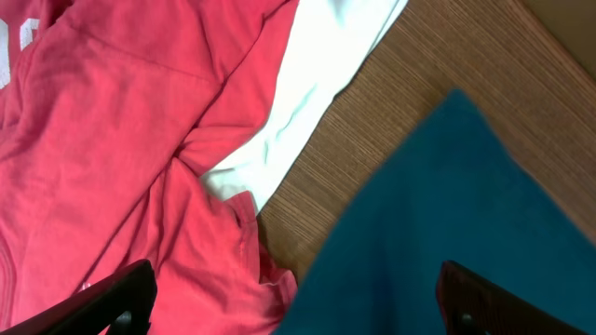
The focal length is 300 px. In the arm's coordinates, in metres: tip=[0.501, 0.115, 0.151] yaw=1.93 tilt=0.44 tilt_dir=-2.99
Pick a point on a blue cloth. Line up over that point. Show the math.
Blue cloth: at (450, 205)
Going straight down, the gripper lands at: (278, 202)
Error right in the picture: about 0.151 m
Error up in the picture: about -0.003 m
Picture right, in the arm's axes = (cos(yaw), sin(yaw)) = (cos(1.93), sin(1.93)) = (-0.352, 0.936)
Picture up, in the arm's axes = (-sin(yaw), cos(yaw)) = (-0.936, -0.352)
Move = error right * picture right + error up * picture up = 0.151 * (-0.352, 0.936) + (-0.003) * (-0.936, -0.352) = (-0.050, 0.142) m
New position = tip + move = (0.501, 0.115) + (-0.050, 0.142) = (0.451, 0.257) m
Length of the move = sqrt((-0.050)^2 + 0.142^2) = 0.151 m
Already lined up (within 0.02 m)? 0.151 >= 0.02, so no
